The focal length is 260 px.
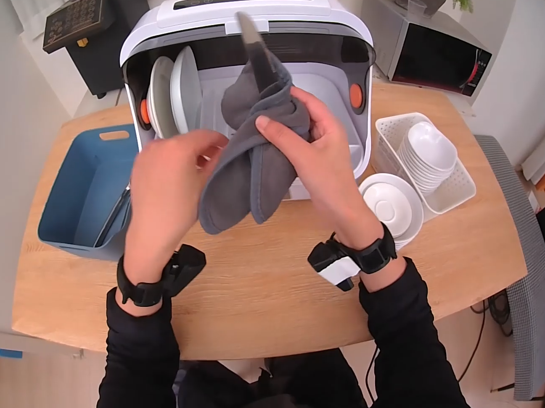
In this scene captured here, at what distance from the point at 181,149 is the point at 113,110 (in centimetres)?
58.2

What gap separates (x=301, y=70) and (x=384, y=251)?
45.6 centimetres

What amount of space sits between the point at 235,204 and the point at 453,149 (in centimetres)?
40.1

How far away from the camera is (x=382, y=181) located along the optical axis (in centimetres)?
37.6

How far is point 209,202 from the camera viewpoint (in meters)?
0.216

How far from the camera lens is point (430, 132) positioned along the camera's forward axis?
0.385 metres

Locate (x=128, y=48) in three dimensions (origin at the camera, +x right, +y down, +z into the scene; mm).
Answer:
(-186, -218, 264)

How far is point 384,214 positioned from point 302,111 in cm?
22.4

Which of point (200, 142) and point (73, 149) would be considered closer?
point (200, 142)

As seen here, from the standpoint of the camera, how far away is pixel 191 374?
1.632 feet

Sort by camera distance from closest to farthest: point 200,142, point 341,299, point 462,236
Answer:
point 200,142
point 341,299
point 462,236

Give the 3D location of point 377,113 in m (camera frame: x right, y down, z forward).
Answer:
(0.253, -0.210, 0.547)

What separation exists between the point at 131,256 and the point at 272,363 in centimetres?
59.1

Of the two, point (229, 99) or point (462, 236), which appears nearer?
point (229, 99)

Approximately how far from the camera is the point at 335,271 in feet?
0.906

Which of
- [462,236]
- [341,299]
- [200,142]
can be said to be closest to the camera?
[200,142]

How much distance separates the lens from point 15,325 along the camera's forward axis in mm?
293

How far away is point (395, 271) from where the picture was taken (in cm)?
27.2

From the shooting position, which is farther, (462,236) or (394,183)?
(462,236)

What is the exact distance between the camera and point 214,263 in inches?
15.34

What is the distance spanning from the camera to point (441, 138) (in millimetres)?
378

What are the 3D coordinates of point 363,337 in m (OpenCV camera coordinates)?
(0.148, 0.201, 0.344)

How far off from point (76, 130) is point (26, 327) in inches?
20.82
